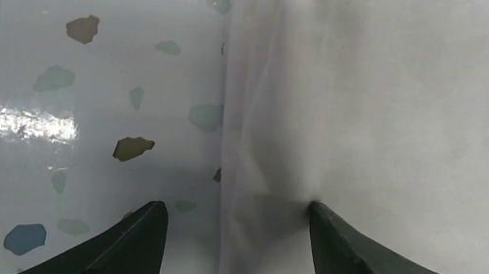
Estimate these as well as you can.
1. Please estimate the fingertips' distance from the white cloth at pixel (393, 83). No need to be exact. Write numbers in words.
Seventy-seven millimetres.
